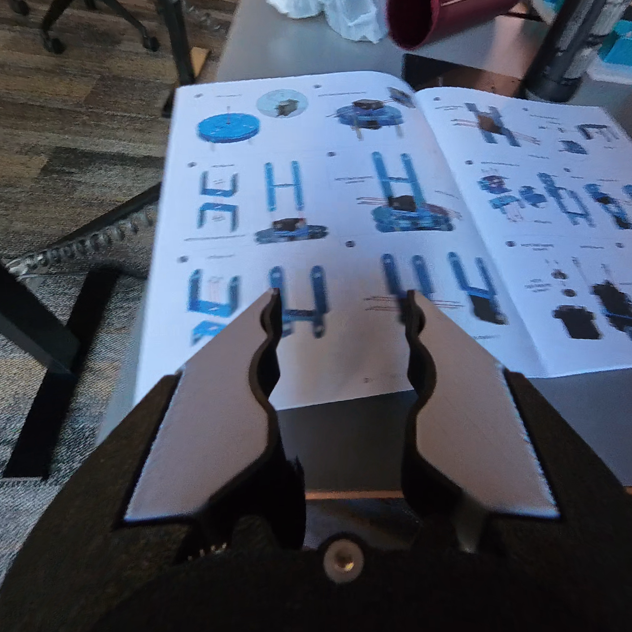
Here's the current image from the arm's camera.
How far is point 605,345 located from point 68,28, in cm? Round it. Best guess: 253 centimeters.
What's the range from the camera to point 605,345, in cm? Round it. Approximately 20 centimeters.
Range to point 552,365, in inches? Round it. That's 7 inches.
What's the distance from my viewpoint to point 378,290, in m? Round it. Approximately 0.20 meters.
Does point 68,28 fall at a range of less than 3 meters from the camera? Yep
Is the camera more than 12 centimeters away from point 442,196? Yep
